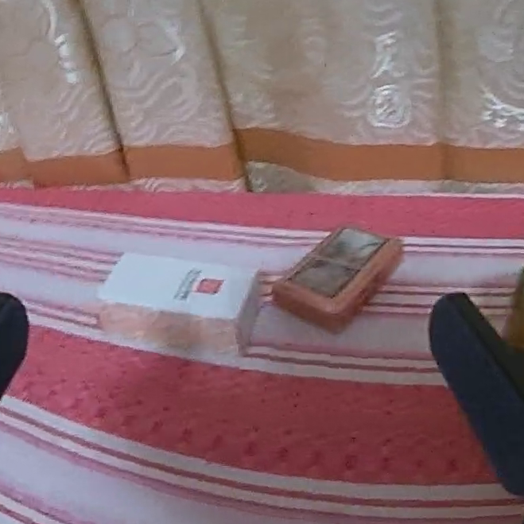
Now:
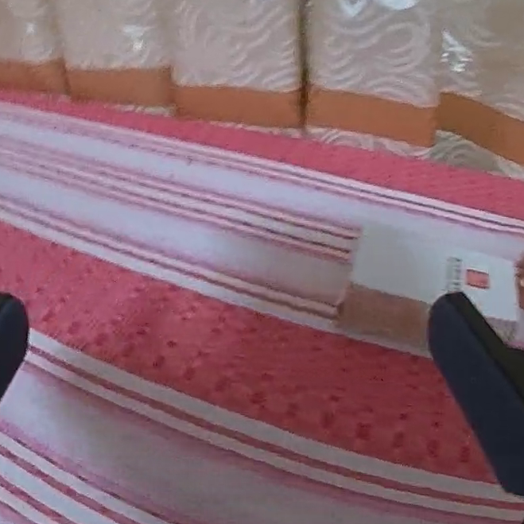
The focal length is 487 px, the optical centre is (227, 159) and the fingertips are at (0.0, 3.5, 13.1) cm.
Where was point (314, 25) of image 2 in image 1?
[111, 94]
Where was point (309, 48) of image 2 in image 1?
[114, 114]
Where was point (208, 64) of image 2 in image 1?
[43, 141]
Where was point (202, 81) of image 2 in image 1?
[43, 155]
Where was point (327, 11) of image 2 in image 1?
[112, 82]
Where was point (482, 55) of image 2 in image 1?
[270, 87]
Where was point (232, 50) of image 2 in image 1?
[56, 127]
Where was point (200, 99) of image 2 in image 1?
[47, 170]
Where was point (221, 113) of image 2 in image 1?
[67, 179]
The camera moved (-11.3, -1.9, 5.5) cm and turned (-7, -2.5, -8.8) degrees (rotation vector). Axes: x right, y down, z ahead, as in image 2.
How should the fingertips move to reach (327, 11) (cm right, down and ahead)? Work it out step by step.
Same point in image 1: (112, 82)
Lens distortion: small
Corrected for the turn = (112, 82) rotated by (7, 2.5, 8.8) degrees = (149, 5)
Disparity in x = 149 − 327 = -178 px
Pixels from centre = 149 − 227 = -78 px
Depth = (focal length × move right − pixels from centre × move ahead) ÷ disparity = (487 × (-11.3) − (-78) × 5.5) ÷ (-178) = (-5503.1 − (-429)) ÷ (-178) = -5074.1 ÷ (-178) = 28.5 cm
Right of the camera ≈ 6.2 cm
Down from the camera ≈ -9.1 cm
From the fingertips = (right, down, depth) − fingertips = (6.2, -9.1, 28.5) − (0.0, 3.5, 13.1) = (6.2, -12.6, 15.4) cm
Would the fingertips close on that exact spot? no
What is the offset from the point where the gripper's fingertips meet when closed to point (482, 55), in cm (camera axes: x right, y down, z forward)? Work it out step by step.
Same point in image 1: (270, 87)
Lens distortion: too large to triangulate
Depth by eye ≈ 28.5 cm
Right of the camera ≈ 16.9 cm
Down from the camera ≈ -6.9 cm
From the fingertips = (right, down, depth) − fingertips = (16.9, -6.9, 28.5) − (0.0, 3.5, 13.1) = (16.9, -10.4, 15.4) cm
Would the fingertips close on that exact spot? no
